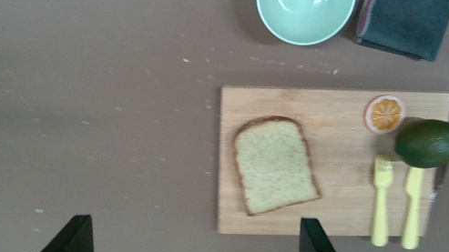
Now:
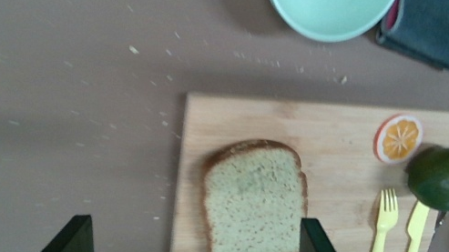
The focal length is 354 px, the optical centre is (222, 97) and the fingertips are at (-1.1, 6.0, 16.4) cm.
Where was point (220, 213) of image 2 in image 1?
[247, 166]
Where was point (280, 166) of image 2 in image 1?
[287, 134]
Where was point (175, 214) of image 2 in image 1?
[219, 168]
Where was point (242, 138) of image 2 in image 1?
[260, 115]
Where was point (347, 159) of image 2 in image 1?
[343, 130]
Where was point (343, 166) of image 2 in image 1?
[341, 135]
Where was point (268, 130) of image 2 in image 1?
[278, 109]
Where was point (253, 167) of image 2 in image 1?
[267, 134]
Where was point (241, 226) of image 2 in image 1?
[263, 177]
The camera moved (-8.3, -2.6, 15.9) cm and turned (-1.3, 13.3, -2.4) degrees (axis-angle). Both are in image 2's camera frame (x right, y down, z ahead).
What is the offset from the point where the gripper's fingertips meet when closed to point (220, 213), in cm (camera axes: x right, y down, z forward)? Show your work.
In image 1: (247, 166)
Lens distortion: small
Without the rotation = (247, 166) rotated by (1.3, -13.3, 2.4) degrees = (162, 158)
Disparity in x = 162 - 220 = -58 px
Pixels from centre = 162 - 222 = -60 px
Depth = (focal length * move right - pixels from centre * move ahead) / disparity = (354 * (-8.3) - (-60) * 15.9) / (-58) = (-2938.2 - (-954)) / (-58) = -1984.2 / (-58) = 34.2 cm
Right of the camera = (x - centre x) * depth / focal length = (220 - 222) * 34.2 / 354 = -0.2 cm
Down from the camera = (y - centre y) * depth / focal length = (213 - 97) * 34.2 / 354 = 11.2 cm
Offset = (right, down, depth) - fingertips = (-0.2, 11.2, 34.2) - (-1.1, 6.0, 16.4) = (0.9, 5.2, 17.8) cm
Would closing now pinch that exact spot? no
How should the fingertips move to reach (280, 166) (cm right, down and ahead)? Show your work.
In image 1: (287, 134)
Lens distortion: small
Without the rotation = (287, 134) rotated by (1.3, -13.3, 2.4) degrees = (203, 126)
Disparity in x = 203 - 280 = -77 px
Pixels from centre = 203 - 222 = -19 px
Depth = (focal length * move right - pixels from centre * move ahead) / disparity = (354 * (-8.3) - (-19) * 15.9) / (-77) = (-2938.2 - (-302.1)) / (-77) = -2636.1 / (-77) = 34.2 cm
Right of the camera = (x - centre x) * depth / focal length = (280 - 222) * 34.2 / 354 = 5.6 cm
Down from the camera = (y - centre y) * depth / focal length = (166 - 97) * 34.2 / 354 = 6.7 cm
Offset = (right, down, depth) - fingertips = (5.6, 6.7, 34.2) - (-1.1, 6.0, 16.4) = (6.7, 0.7, 17.8) cm
Would closing now pinch that exact spot? no
